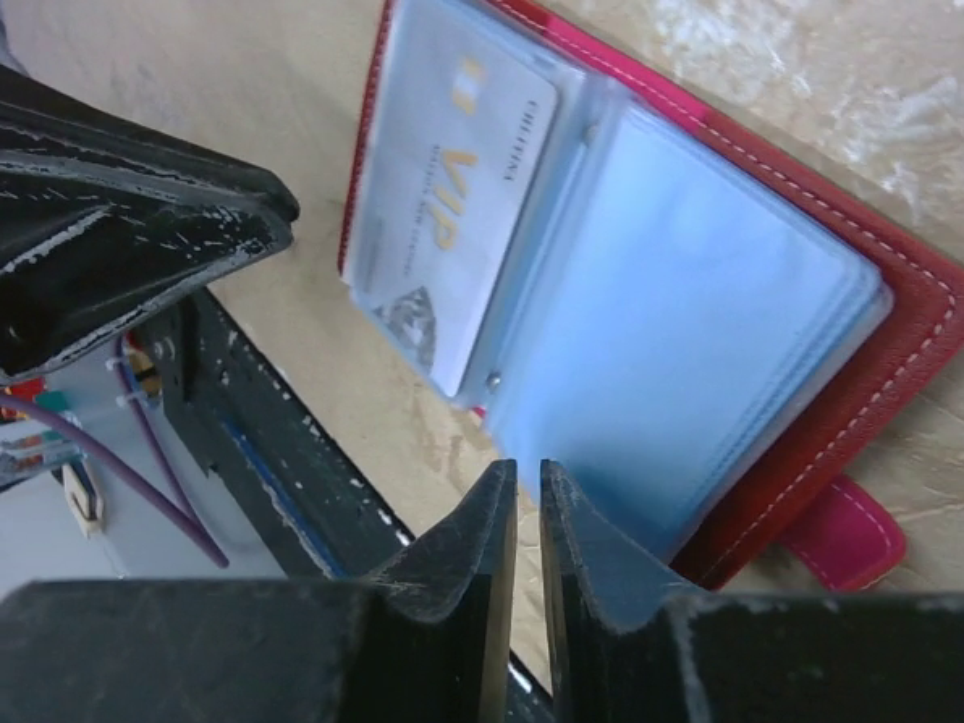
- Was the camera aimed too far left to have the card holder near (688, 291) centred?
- yes
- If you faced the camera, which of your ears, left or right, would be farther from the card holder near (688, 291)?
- right
